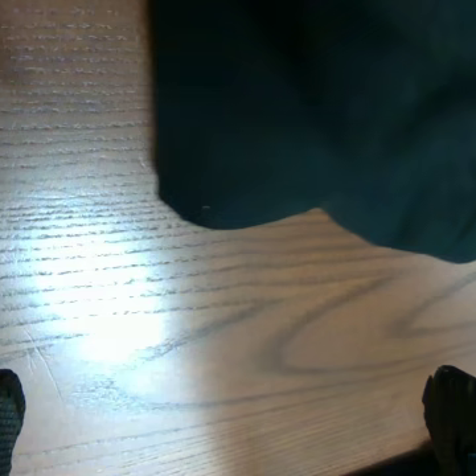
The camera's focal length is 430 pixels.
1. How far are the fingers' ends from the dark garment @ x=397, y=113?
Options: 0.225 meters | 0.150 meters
0.150 meters
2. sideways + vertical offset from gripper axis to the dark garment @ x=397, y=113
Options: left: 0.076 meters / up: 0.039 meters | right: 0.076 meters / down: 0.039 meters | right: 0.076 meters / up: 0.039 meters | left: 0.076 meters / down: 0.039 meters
right: 0.076 meters / up: 0.039 meters
